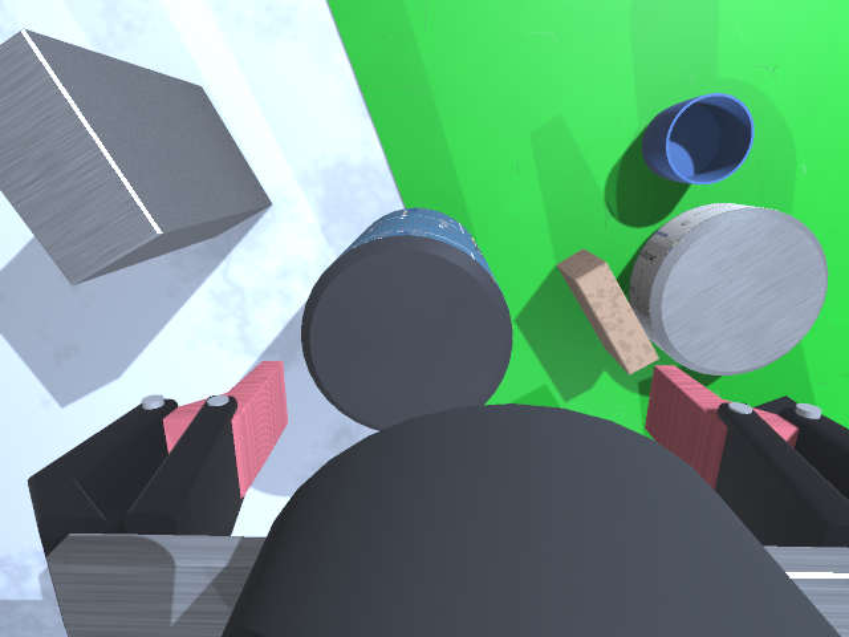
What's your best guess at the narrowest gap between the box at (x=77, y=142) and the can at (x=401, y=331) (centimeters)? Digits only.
4.9

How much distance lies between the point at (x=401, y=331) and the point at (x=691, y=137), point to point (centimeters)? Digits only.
18.4

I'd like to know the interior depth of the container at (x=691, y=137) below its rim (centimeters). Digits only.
2.4

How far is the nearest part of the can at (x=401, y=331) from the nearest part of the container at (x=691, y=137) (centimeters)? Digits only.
9.3

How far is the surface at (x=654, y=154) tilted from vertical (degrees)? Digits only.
2

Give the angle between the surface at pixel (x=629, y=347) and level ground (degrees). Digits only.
0

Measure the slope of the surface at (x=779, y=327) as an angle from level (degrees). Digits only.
0

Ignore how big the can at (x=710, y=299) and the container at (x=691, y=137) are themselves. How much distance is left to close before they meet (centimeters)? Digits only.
1.5

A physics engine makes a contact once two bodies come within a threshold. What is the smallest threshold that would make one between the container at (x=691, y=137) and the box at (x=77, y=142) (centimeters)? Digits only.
19.2

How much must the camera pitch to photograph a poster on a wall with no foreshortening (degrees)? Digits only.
72

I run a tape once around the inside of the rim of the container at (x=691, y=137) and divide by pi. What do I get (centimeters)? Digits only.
3.6

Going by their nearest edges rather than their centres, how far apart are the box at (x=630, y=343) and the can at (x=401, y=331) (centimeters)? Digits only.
3.9

